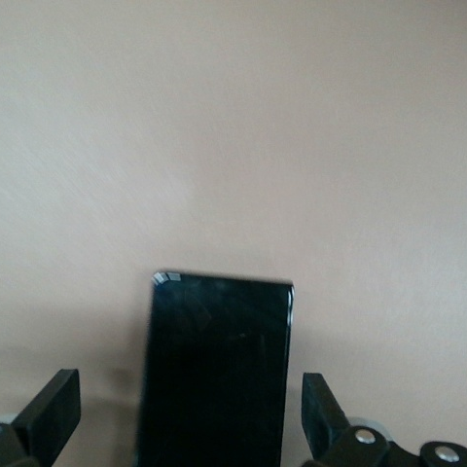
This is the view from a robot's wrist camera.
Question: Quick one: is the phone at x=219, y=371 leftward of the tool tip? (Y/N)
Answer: N

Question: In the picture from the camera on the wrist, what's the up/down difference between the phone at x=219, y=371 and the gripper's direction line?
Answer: Up 0.7 cm

